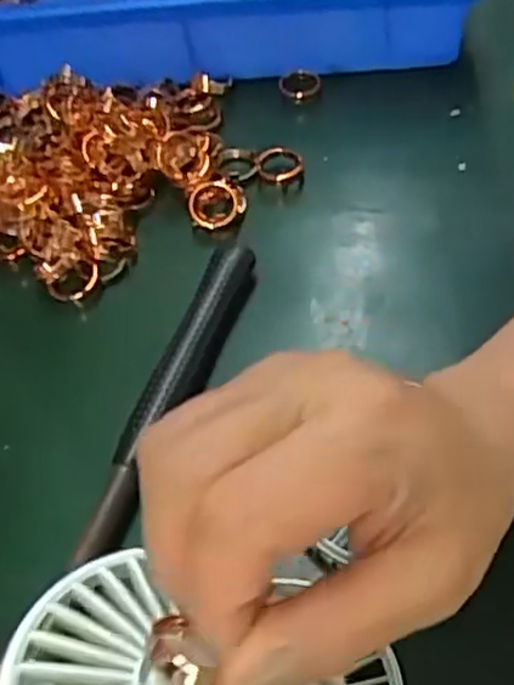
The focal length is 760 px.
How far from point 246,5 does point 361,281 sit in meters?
0.18

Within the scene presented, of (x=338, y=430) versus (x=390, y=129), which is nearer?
(x=338, y=430)

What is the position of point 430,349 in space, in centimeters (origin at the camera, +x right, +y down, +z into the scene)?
(8.6, 0.3, 37.0)

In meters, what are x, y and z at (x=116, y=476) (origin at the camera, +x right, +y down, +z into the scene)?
(-0.059, 0.057, 0.330)

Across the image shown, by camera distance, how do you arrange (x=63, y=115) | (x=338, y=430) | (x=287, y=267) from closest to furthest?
(x=338, y=430)
(x=287, y=267)
(x=63, y=115)

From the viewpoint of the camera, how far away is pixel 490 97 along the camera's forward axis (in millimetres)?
485

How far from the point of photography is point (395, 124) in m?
0.48

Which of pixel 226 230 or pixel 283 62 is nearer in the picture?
pixel 226 230

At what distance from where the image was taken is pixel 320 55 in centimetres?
49.4

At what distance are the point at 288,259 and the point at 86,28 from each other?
189 mm

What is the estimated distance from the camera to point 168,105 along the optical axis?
472 millimetres

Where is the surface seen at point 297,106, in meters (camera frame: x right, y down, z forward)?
(0.027, -0.150, 0.494)

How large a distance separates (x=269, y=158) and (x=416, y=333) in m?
0.14

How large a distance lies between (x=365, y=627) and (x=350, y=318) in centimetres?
23.0

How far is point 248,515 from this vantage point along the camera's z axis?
16.2 centimetres

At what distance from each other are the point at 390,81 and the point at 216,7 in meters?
0.12

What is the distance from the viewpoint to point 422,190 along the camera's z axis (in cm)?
43.5

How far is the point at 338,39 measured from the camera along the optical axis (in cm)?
48.1

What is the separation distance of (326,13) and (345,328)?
202 mm

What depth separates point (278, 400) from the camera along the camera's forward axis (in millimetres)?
182

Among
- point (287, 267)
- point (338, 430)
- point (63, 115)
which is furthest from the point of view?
point (63, 115)

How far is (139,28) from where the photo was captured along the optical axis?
18.55 inches

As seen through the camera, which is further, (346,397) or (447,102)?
(447,102)
